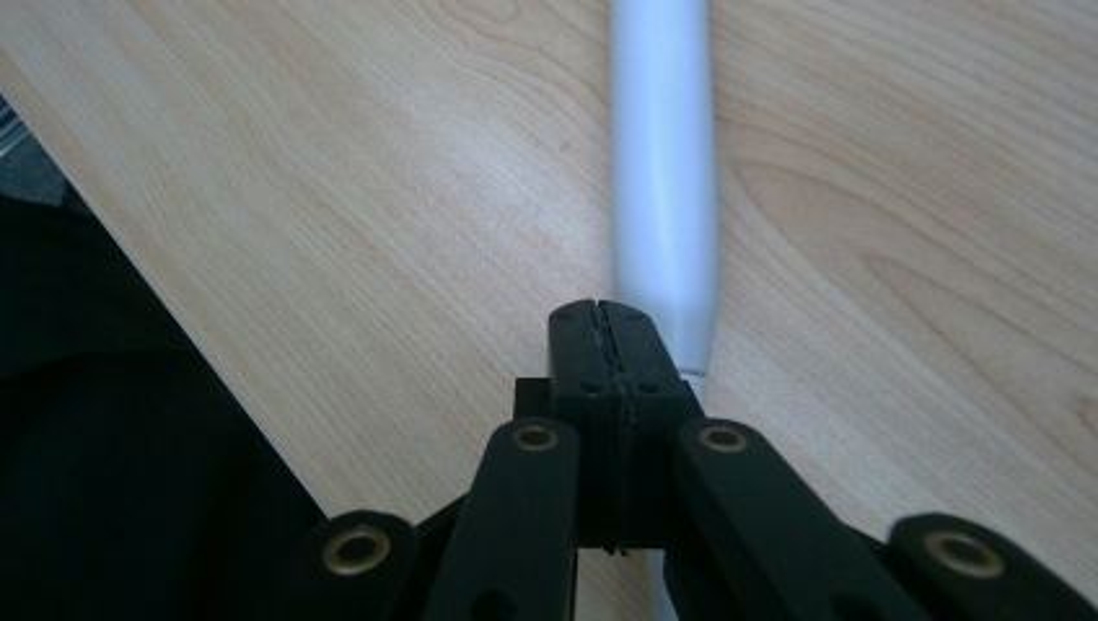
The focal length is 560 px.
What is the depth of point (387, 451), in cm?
13.8
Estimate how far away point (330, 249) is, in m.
0.157
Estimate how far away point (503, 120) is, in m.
0.161
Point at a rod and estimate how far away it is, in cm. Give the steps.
Pixel: (664, 156)
Edge pixels: (613, 201), (714, 199)
Size in the image = √((714 - 613)² + (201 - 199)²) = 101 px
Physical size ≈ 2.4 cm
Distance from the camera = focal length · physical size / size in the image = 560 · 2.4 / 101 = 13.3 cm
